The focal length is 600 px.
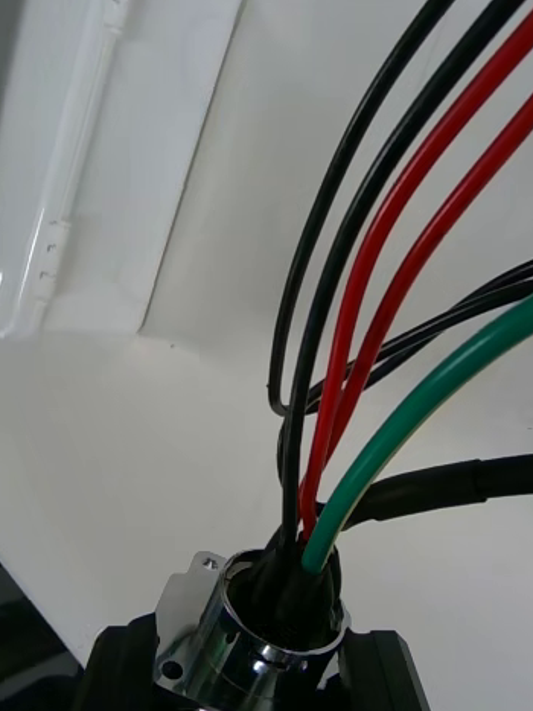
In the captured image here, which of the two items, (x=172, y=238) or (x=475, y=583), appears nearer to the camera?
(x=475, y=583)

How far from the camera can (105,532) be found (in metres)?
0.423

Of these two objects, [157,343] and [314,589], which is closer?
[314,589]

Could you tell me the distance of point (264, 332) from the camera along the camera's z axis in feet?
1.141

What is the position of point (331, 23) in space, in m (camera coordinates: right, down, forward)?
(0.036, -0.184, 0.336)

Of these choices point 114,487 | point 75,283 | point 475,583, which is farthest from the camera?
point 114,487

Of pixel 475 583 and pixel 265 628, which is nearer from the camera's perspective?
pixel 265 628

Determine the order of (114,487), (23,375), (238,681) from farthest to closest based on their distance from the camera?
1. (23,375)
2. (114,487)
3. (238,681)

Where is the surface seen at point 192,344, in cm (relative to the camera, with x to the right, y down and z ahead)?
(-4.7, -0.7, 38.3)

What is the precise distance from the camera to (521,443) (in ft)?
0.844

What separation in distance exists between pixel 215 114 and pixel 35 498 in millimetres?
325

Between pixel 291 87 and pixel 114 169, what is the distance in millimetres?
113

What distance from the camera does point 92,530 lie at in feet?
1.421

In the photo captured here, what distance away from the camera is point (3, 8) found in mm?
276

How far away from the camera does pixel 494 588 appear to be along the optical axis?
25.9cm

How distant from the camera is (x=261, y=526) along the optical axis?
340mm

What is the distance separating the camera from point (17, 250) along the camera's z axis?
1.050 ft

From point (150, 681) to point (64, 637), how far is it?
42.1cm

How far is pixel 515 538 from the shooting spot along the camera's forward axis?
0.255 metres

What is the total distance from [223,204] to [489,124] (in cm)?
16.4

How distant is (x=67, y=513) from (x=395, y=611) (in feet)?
0.891

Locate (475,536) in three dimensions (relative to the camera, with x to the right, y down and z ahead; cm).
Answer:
(9.4, 8.2, 26.6)

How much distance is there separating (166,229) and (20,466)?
24.5 centimetres
